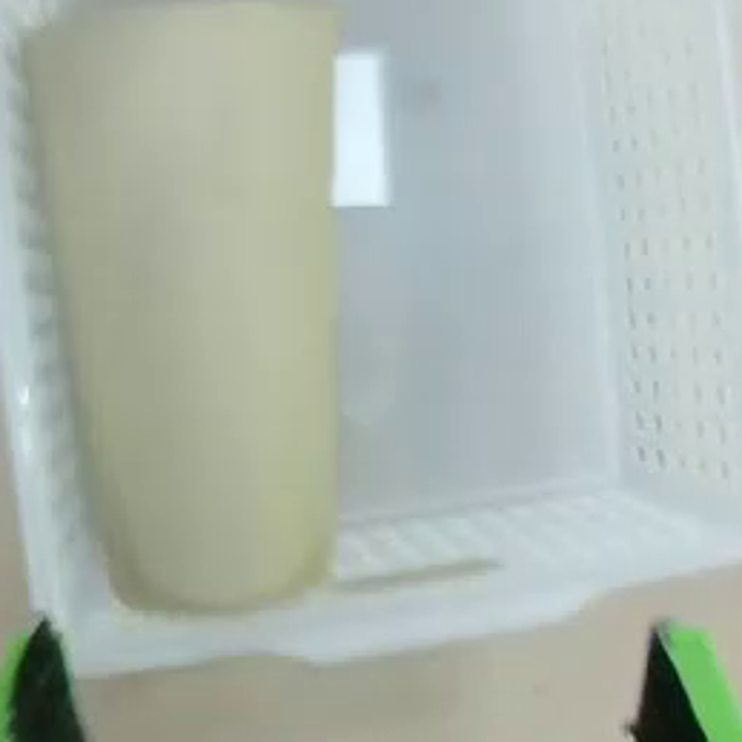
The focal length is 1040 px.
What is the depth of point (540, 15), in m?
0.357
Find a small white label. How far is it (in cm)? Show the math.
Location: (365, 127)
Edge pixels: (362, 50), (362, 207)
Size in pixels = 207 − 50 = 157 px
Real size ≈ 5.5 cm
Distance from the camera = focal length × real size ÷ size in pixels = 1040 × 5.5 ÷ 157 = 36.4 cm
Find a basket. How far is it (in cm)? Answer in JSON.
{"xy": [691, 141], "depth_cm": 30.9}
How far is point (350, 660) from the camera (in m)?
0.342
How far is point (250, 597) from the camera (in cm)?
26.5
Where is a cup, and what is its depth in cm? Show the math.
Location: (193, 293)
Edge pixels: (55, 306), (336, 306)
Size in pixels = 336 − 55 = 281 px
Real size ≈ 7.3 cm
Distance from the camera = focal length × real size ÷ size in pixels = 1040 × 7.3 ÷ 281 = 27.0 cm
